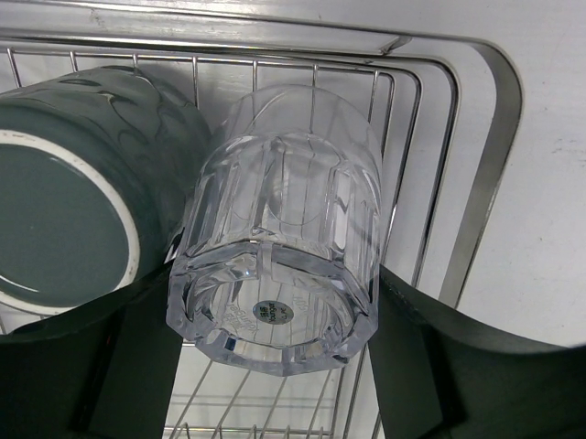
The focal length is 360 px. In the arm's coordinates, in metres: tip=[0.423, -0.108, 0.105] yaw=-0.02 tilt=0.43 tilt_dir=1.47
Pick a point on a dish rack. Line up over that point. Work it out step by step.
Dish rack: at (416, 82)
Going straight down, the gripper lands at: (277, 264)
Error right in the image ≈ 0.079 m
Error up in the image ≈ 0.064 m
Image right, in the arm's axes = (cos(yaw), sin(yaw)) = (cos(-0.02), sin(-0.02)) = (1.000, -0.020)
Image up, in the arm's axes = (-sin(yaw), cos(yaw)) = (0.020, 1.000)
Move = error right * image right + error up * image up = 0.079 * (1.000, -0.020) + 0.064 * (0.020, 1.000) = (0.080, 0.062) m
Goal = tip + move = (0.423, -0.108) + (0.080, 0.062) = (0.503, -0.046) m
Length of the move = sqrt(0.080^2 + 0.062^2) = 0.101 m
Lined up before the move (within 0.02 m)? 0.101 >= 0.02, so no
